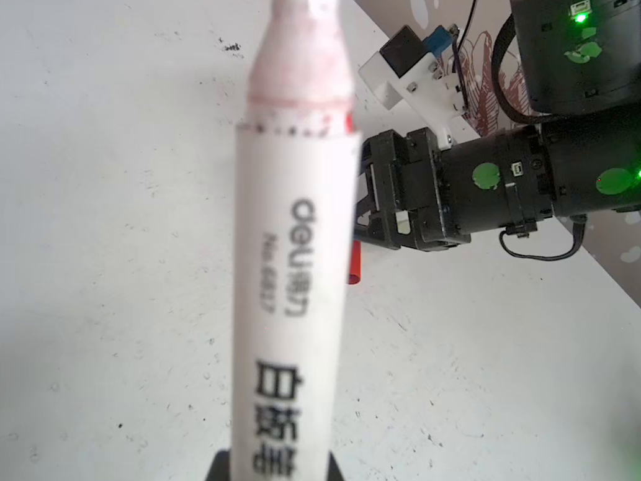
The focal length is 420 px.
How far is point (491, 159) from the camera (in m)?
0.254
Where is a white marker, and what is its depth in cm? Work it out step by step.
Location: (290, 252)
Opposite edges: (234, 236), (352, 240)
Size in the image = √((352 - 234)² + (240 - 236)²) = 118 px
True size ≈ 1.5 cm
Depth = focal length · true size / size in the image = 420 · 1.5 / 118 = 5.3 cm
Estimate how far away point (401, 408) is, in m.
0.309
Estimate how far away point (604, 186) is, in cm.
22.5
